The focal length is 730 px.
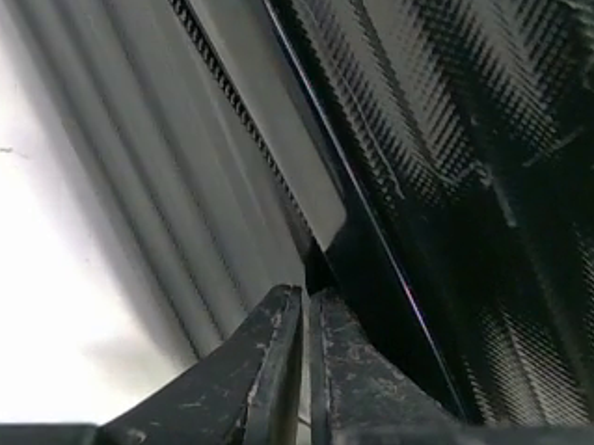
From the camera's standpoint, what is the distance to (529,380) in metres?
0.138

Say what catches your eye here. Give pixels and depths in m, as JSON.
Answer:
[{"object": "shell", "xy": [572, 133], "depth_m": 0.109}]

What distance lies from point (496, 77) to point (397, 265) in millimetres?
43

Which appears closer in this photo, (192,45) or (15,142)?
(192,45)

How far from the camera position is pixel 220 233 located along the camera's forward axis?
6.89 inches

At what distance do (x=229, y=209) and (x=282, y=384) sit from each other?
2.70 inches

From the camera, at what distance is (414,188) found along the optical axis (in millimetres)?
132

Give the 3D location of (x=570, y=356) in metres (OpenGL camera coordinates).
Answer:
(0.050, -0.025, -0.131)

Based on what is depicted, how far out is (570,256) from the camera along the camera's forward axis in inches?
4.77

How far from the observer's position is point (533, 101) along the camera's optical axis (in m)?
0.110

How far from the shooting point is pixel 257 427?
0.272 ft

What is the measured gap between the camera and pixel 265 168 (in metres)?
0.149

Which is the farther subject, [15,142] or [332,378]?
[15,142]

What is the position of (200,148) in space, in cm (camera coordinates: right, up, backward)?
(-2.1, 1.6, -16.2)

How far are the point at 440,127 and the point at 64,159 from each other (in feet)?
0.510

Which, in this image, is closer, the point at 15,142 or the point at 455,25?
the point at 455,25

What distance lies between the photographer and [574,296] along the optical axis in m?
0.125

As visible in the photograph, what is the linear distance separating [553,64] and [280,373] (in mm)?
60
